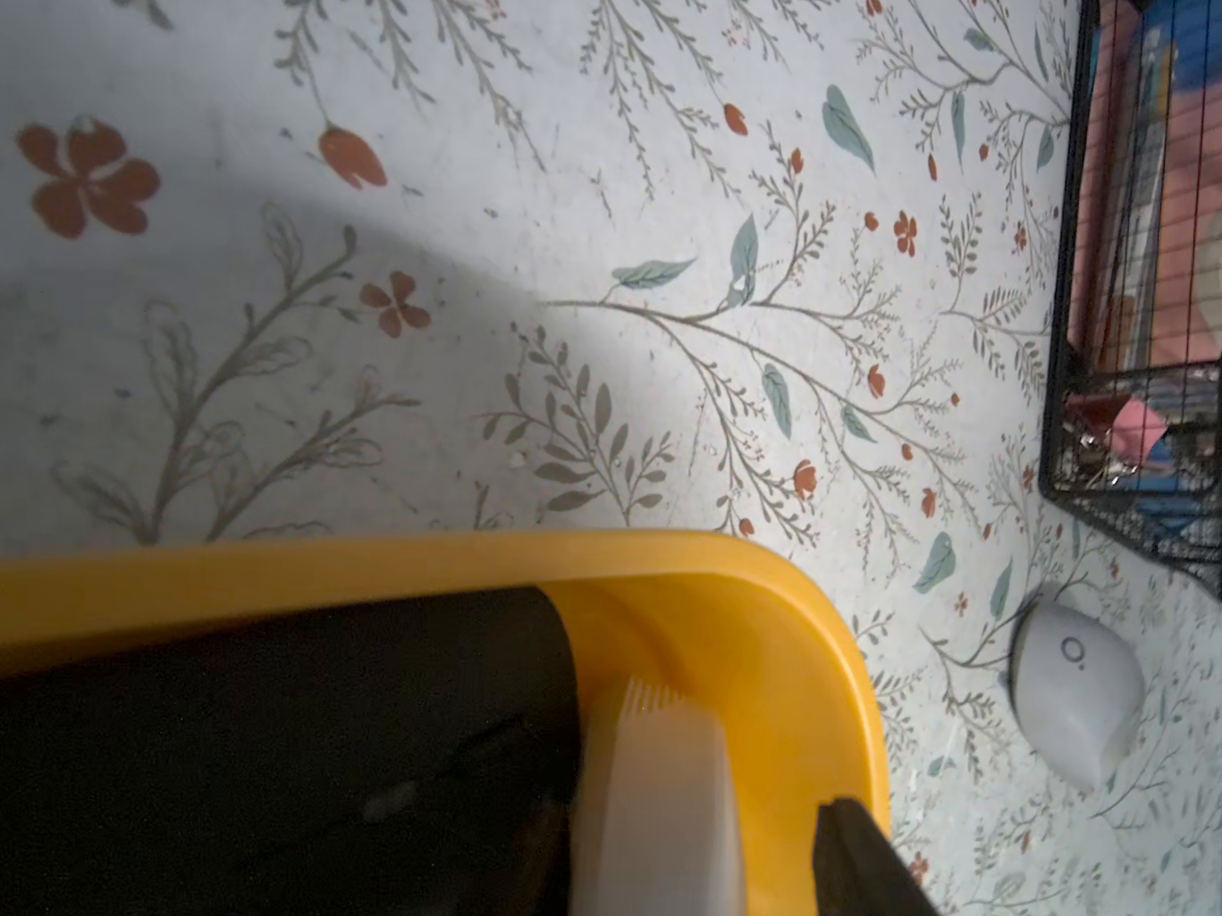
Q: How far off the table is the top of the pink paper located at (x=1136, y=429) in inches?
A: Roughly 1.6 inches.
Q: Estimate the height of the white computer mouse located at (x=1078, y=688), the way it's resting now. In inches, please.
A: Roughly 1.4 inches.
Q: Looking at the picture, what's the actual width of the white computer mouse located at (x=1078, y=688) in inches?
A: Roughly 2.8 inches.
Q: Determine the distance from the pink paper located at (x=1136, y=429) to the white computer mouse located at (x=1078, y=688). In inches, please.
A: Roughly 4.9 inches.
